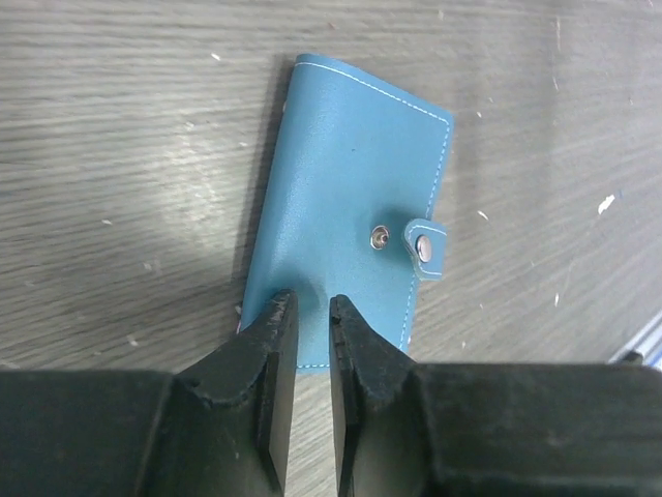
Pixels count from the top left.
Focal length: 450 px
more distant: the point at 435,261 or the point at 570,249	point at 570,249
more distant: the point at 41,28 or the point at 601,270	point at 601,270
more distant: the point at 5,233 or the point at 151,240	point at 151,240
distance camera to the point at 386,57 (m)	0.170
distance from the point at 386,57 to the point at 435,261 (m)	0.079
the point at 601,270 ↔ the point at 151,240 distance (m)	0.359
